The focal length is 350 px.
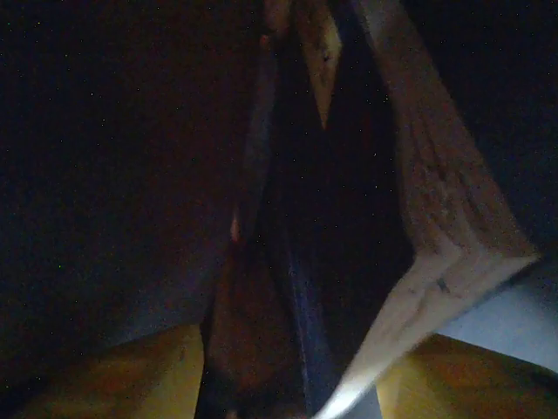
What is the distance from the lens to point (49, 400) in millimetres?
58

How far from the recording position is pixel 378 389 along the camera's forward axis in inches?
3.39

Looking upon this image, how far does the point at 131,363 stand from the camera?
7.0 cm

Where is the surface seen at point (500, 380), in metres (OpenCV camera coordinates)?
(0.040, 0.030, 0.062)

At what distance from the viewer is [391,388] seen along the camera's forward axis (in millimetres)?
78

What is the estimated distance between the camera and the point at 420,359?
0.07 m

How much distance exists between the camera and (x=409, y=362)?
69 millimetres

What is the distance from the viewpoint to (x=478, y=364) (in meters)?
0.07

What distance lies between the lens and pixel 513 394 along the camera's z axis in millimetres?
58

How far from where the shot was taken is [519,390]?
0.192 feet
